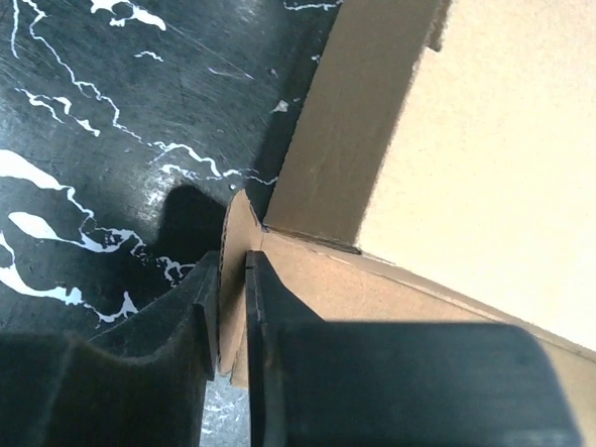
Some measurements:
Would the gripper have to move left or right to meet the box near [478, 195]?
Right
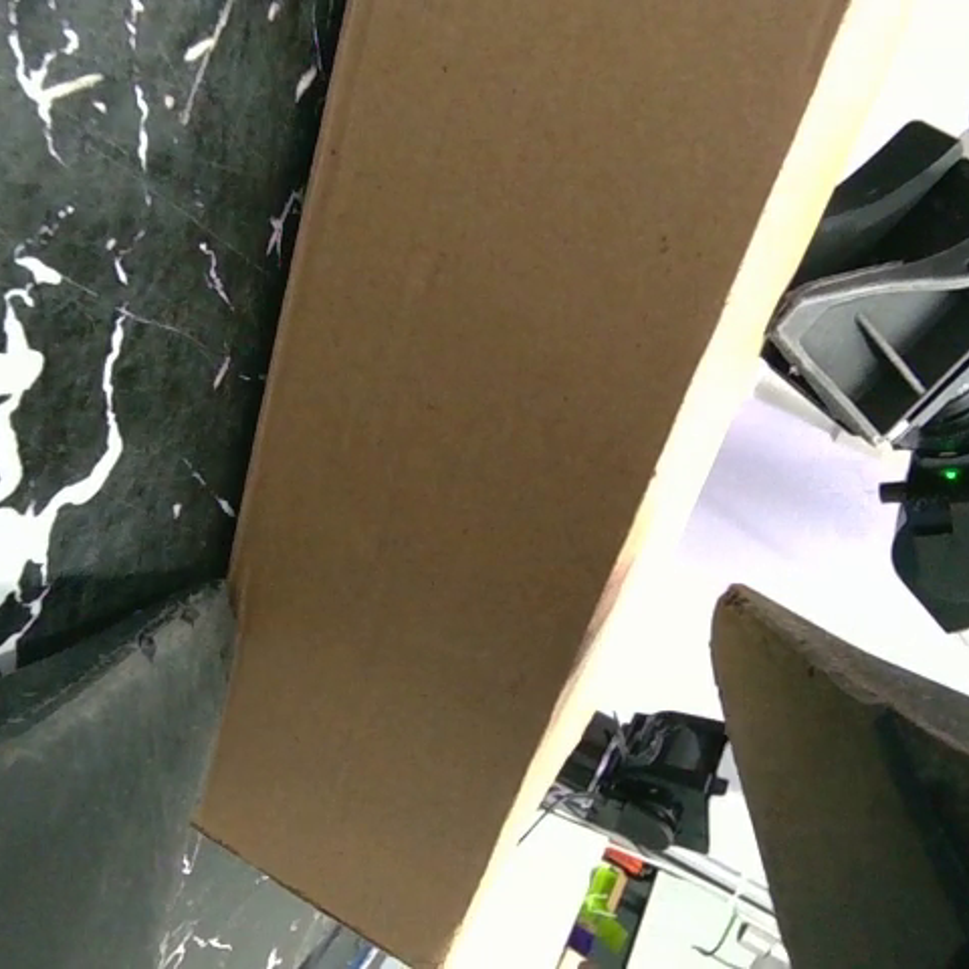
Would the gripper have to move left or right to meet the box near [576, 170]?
Right
